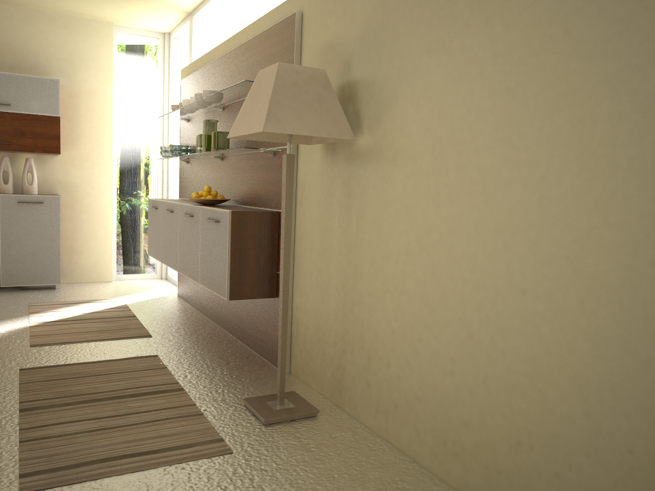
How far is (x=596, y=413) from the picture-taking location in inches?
67.9

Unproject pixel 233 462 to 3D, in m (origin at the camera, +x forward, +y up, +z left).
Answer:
(2.45, -0.94, 0.41)

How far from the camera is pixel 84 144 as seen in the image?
21.2 ft

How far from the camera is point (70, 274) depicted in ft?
21.4

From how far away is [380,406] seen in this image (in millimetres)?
2756

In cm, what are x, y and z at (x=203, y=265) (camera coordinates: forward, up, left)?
(401, -14, 87)

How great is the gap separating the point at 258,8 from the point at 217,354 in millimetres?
2641

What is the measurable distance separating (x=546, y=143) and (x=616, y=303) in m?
0.56

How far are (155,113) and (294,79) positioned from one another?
15.4ft

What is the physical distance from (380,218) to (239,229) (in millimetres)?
1157

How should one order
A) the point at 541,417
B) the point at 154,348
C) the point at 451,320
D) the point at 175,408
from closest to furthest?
the point at 541,417
the point at 451,320
the point at 175,408
the point at 154,348

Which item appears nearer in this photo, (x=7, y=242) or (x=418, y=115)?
(x=418, y=115)

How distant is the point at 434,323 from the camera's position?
239cm

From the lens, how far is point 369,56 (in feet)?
9.21

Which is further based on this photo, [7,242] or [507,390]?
[7,242]

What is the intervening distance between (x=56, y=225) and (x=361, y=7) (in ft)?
15.0

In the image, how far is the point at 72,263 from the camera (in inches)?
257

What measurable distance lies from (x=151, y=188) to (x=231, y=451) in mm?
5034

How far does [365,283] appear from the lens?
2.86 metres

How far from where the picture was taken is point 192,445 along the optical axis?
2587 millimetres

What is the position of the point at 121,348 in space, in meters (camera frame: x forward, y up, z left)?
(4.07, -0.74, 1.48)

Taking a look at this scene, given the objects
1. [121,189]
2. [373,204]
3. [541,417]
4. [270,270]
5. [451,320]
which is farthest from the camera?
[121,189]

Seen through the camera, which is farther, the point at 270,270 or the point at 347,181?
the point at 270,270
